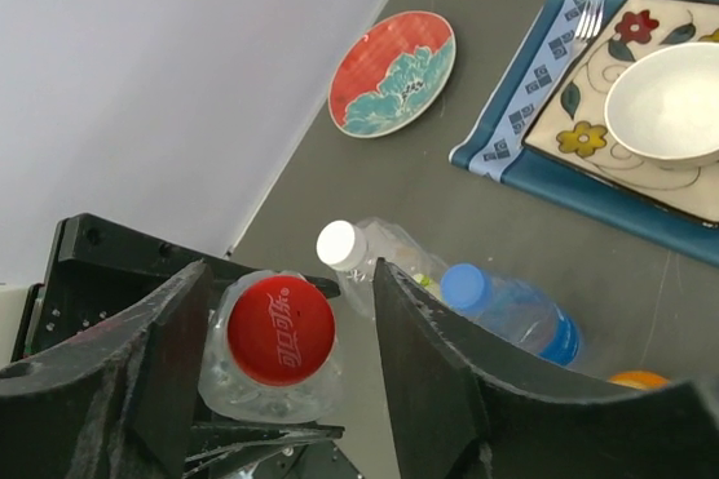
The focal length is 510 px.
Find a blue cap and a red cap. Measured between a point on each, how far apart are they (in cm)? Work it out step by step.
Blue cap: at (464, 284), depth: about 34.5 cm
Red cap: at (281, 326), depth: about 14.1 cm
Offset in the image plane: about 11.8 cm
Depth offset = 34.5 - 14.1 = 20.4 cm
Total distance = sqrt(offset in the image plane^2 + depth offset^2) = sqrt(11.8^2 + 20.4^2) = 23.6 cm
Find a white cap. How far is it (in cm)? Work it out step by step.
Position in the image: (340, 243)
Edges: (319, 235), (363, 257)
Size in pixels = sqrt((363 - 319)^2 + (257 - 235)^2) = 49 px
Real size: about 4.3 cm
Depth = focal length * real size / size in pixels = 510 * 4.3 / 49 = 44.8 cm
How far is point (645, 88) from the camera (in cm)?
47.5
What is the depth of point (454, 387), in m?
0.08
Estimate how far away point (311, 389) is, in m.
0.19
